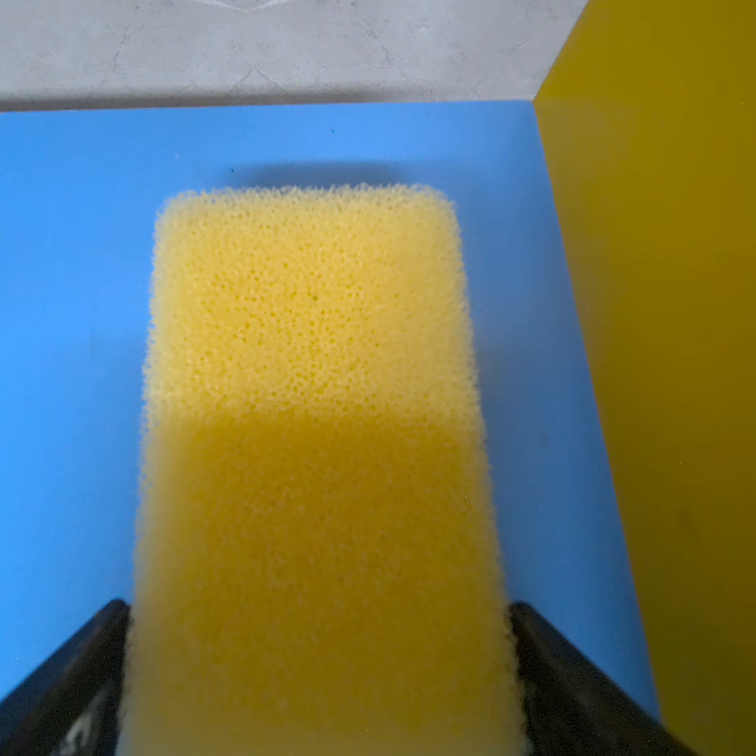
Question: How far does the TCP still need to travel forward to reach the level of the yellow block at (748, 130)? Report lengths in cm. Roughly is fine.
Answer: 2

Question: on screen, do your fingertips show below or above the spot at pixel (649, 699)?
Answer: above

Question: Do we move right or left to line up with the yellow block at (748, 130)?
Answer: right

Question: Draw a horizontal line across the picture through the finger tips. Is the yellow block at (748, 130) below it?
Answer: no

